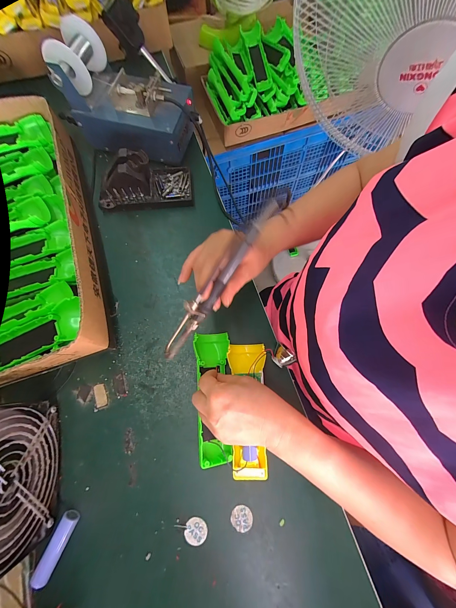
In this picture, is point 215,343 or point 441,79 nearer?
point 441,79

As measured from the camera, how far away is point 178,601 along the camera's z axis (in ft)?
0.861

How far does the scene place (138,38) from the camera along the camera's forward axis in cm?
35.7

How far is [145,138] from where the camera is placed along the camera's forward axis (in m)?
0.386

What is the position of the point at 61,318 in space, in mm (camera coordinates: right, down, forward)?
(-212, 18, 296)

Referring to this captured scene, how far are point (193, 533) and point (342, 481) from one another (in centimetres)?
19.4

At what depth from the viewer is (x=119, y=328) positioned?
0.351 meters

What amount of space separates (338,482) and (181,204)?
0.434 metres

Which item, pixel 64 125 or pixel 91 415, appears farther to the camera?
pixel 64 125

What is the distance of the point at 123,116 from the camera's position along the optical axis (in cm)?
37.7

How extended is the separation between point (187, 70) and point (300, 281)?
786 millimetres

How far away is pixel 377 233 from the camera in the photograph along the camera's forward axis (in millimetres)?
177

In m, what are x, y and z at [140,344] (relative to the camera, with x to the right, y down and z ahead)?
(-0.130, 0.061, 0.345)

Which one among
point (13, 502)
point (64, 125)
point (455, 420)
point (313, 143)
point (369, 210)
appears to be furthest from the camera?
point (313, 143)

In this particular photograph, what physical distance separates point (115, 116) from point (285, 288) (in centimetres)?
41.6

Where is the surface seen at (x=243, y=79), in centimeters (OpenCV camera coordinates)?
(3.9, -55.4, 57.2)

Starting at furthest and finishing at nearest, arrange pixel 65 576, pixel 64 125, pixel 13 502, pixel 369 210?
pixel 64 125
pixel 65 576
pixel 13 502
pixel 369 210

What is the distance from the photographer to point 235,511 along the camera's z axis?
0.289 metres

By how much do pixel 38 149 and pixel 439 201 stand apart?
0.540m

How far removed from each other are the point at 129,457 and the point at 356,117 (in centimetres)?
69.2

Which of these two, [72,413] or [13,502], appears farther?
[72,413]

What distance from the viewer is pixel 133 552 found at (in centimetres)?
27.6

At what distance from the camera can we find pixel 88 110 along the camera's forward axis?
1.242 ft
